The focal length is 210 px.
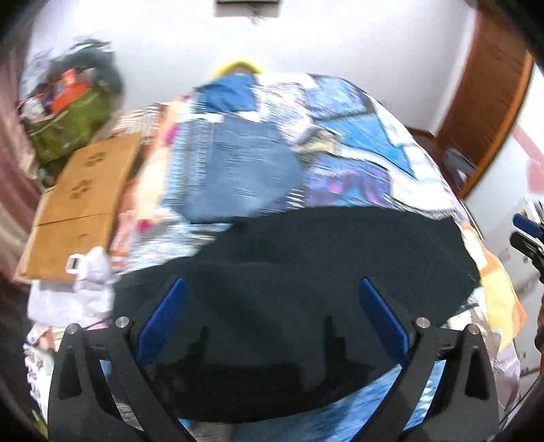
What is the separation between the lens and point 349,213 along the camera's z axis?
27.4 centimetres

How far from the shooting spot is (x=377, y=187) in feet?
1.178

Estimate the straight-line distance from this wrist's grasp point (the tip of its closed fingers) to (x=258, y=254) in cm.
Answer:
11.5

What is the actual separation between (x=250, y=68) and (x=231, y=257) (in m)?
1.384

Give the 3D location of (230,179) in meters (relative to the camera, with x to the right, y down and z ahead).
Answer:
(-0.087, -0.083, 0.419)

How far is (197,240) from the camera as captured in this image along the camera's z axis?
0.331m

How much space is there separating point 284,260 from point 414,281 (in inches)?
6.63

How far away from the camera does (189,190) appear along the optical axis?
1.335 feet

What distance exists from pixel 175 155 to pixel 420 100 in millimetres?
2218

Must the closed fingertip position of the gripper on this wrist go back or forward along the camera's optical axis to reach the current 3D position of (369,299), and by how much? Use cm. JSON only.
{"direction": "back", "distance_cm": 3.7}

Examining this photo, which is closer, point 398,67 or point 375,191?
point 375,191

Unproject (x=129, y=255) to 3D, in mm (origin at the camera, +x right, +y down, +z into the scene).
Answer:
(-235, 60, 281)

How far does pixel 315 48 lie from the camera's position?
3.494 ft

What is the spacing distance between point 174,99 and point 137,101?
0.296 meters

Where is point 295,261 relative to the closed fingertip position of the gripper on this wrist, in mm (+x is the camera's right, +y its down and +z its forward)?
(26, 11, 94)

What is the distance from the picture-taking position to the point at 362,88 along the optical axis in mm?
1355

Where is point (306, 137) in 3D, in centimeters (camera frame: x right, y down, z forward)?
(8.4, -20.3, 48.6)

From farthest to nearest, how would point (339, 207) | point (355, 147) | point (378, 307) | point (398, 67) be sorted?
point (398, 67)
point (355, 147)
point (339, 207)
point (378, 307)

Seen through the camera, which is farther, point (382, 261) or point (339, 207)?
point (339, 207)

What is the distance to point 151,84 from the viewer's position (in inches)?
41.39

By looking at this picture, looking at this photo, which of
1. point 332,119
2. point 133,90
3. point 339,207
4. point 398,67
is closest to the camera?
point 339,207

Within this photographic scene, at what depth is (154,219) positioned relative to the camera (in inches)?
12.72

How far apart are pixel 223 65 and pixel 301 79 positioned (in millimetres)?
821

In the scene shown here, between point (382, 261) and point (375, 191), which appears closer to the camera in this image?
point (382, 261)

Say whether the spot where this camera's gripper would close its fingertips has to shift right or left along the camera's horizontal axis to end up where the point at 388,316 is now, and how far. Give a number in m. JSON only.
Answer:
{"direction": "right", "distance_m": 0.050}

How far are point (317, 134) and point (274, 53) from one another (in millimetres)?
1109

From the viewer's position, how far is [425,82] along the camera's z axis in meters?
1.249
